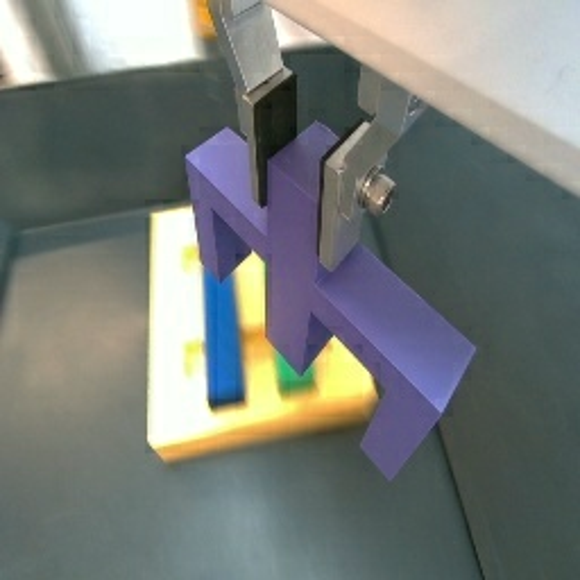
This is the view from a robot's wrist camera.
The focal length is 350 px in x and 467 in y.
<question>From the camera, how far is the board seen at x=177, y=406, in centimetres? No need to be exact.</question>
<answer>about 36 cm</answer>
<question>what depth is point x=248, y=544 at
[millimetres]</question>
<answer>about 351 mm</answer>
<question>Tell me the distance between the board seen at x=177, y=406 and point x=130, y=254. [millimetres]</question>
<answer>about 223 mm</answer>
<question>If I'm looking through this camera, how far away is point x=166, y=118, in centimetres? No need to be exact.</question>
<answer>about 47 cm</answer>
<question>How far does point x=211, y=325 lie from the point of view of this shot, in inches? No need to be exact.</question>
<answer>about 14 in</answer>
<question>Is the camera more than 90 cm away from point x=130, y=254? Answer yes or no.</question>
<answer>no</answer>
